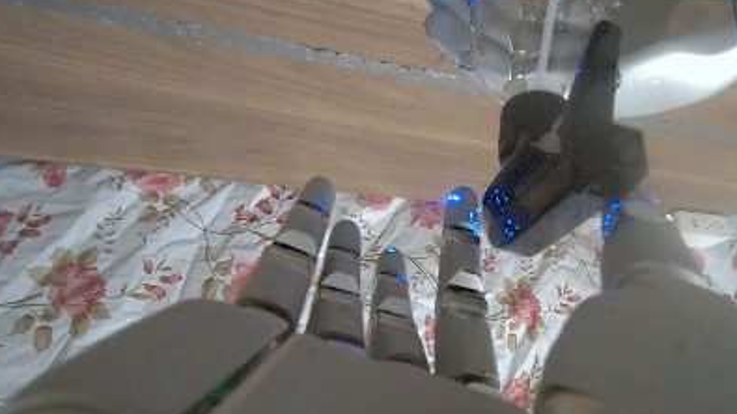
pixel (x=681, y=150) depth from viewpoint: 520 millimetres
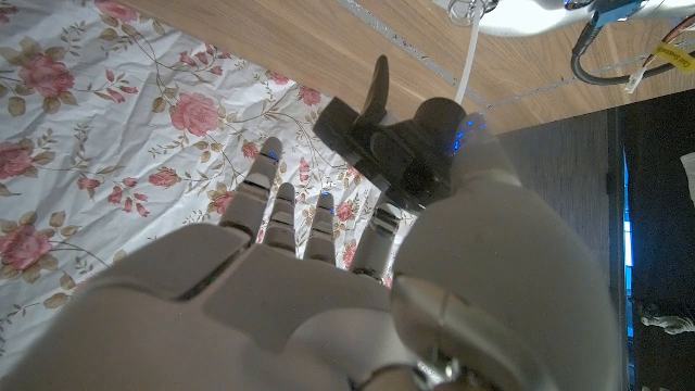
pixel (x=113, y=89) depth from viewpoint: 416 millimetres
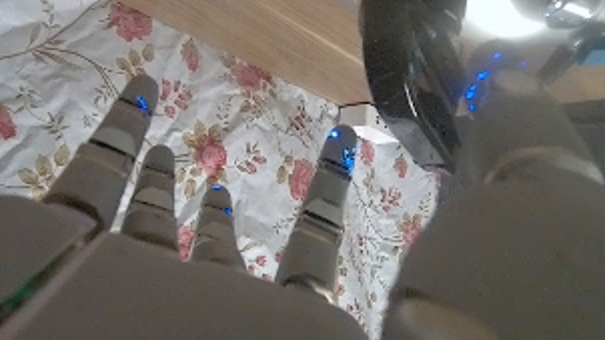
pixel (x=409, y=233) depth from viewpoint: 1042 millimetres
